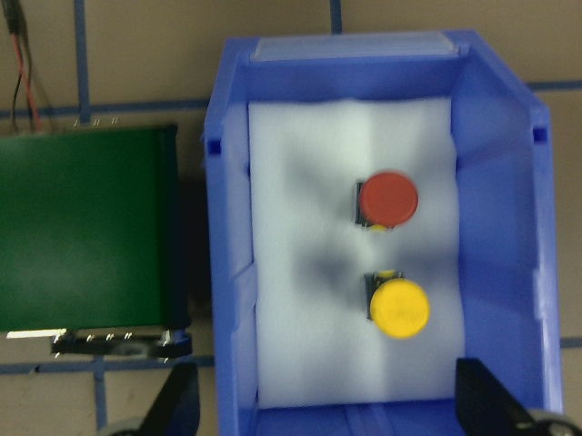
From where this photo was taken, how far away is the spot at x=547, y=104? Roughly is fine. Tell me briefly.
The spot at x=547, y=104 appears at a camera distance of 39 cm.
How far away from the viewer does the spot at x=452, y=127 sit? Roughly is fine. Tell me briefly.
The estimated depth of the spot at x=452, y=127 from the camera is 36 cm.
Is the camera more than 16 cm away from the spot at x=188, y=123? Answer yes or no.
Yes
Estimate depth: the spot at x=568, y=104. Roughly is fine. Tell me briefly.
The z-distance from the camera to the spot at x=568, y=104 is 38 cm.
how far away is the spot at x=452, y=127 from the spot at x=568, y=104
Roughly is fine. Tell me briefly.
The distance from the spot at x=568, y=104 to the spot at x=452, y=127 is 12 cm.
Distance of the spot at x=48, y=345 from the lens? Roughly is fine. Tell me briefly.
The range from the camera to the spot at x=48, y=345 is 38 cm.
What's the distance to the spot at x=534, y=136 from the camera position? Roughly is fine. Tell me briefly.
The spot at x=534, y=136 is at a depth of 25 cm.
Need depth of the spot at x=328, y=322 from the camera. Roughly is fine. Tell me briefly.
From where the picture was taken, the spot at x=328, y=322 is about 35 cm away.
